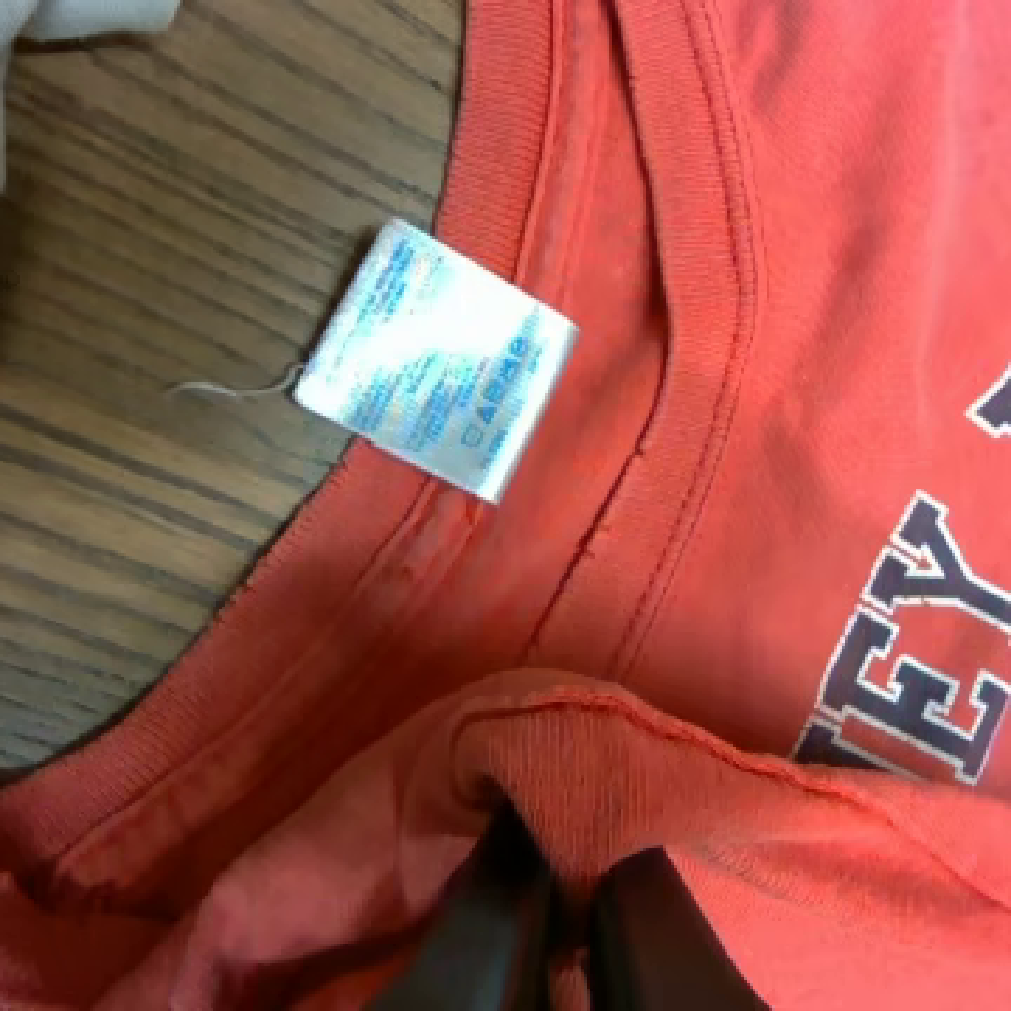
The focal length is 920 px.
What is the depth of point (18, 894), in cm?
13.5
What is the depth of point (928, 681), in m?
0.187
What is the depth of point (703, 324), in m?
0.161
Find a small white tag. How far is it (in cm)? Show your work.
Pixel: (433, 369)
Edges: (341, 307), (541, 415)
Span in the image = sqrt((541 - 341)^2 + (415 - 307)^2) = 227 px
Actual span ≈ 3.6 cm
Distance from the camera = focal length * actual span / span in the image = 920 * 3.6 / 227 = 14.6 cm
